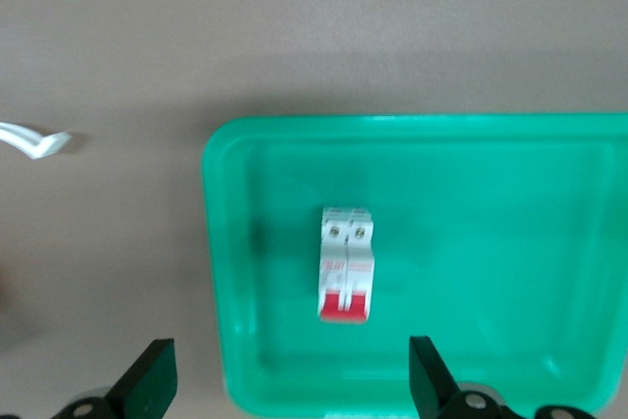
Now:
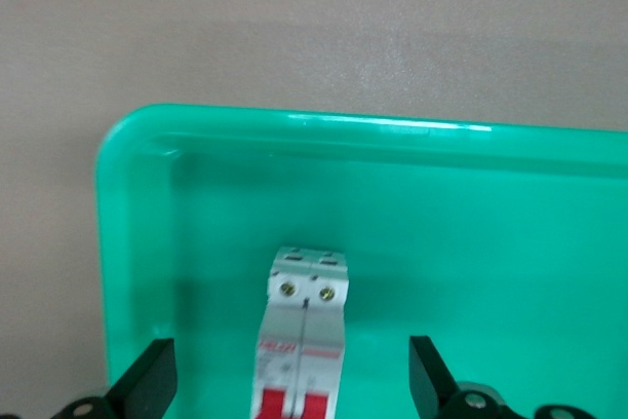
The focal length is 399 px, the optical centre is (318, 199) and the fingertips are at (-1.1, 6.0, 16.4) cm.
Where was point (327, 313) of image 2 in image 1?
[360, 244]
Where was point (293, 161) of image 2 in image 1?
[329, 146]
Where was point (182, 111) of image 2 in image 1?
[257, 122]
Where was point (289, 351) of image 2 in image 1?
[340, 268]
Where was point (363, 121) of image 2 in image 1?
[380, 119]
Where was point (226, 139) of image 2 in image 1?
[285, 137]
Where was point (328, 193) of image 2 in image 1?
[355, 166]
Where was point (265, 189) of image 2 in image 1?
[311, 166]
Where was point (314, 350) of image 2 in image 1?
[355, 267]
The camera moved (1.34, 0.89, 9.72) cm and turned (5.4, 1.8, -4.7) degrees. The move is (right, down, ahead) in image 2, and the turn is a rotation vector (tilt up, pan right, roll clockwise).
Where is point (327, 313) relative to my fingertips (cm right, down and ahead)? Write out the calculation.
Same point in image 1: (360, 244)
Lens distortion: small
Corrected for the turn = (360, 244) rotated by (-5.4, -1.8, 4.7) degrees = (342, 285)
Parallax in y = 285 − 313 = -28 px
Pixels from centre = 285 − 199 = 86 px
Depth = (focal length × move down − pixels from centre × move ahead) ÷ parallax = (399 × 0.89 − 86 × 9.72) ÷ (-28) = (355.11 − 835.92) ÷ (-28) = -480.81 ÷ (-28) = 17.2 cm
Right of the camera = (x − centre x) × depth ÷ focal length = (327 − 318) × 17.2 ÷ 399 = 0.4 cm
Down from the camera = (y − centre y) × depth ÷ focal length = (313 − 199) × 17.2 ÷ 399 = 4.9 cm
Offset = (right, down, depth) − fingertips = (0.4, 4.9, 17.2) − (-1.1, 6.0, 16.4) = (1.5, -1.1, 0.8) cm
Between the fingers? maybe
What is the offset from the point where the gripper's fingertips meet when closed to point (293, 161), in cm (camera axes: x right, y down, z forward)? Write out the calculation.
Same point in image 1: (329, 146)
Lens distortion: small
Corrected for the turn = (329, 146) rotated by (-5.4, -1.8, 4.7) degrees = (319, 184)
Parallax in x = 319 − 293 = 26 px
Pixels from centre = 319 − 318 = 1 px
Depth = (focal length × move right − pixels from centre × move ahead) ÷ parallax = (399 × 1.34 − 1 × 9.72) ÷ 26 = (534.66 − 9.72) ÷ 26 = 524.94 ÷ 26 = 20.2 cm
Right of the camera = (x − centre x) × depth ÷ focal length = (293 − 318) × 20.2 ÷ 399 = -1.3 cm
Down from the camera = (y − centre y) × depth ÷ focal length = (161 − 199) × 20.2 ÷ 399 = -1.9 cm
Offset = (right, down, depth) − fingertips = (-1.3, -1.9, 20.2) − (-1.1, 6.0, 16.4) = (-0.2, -7.9, 3.8) cm
Between the fingers? no
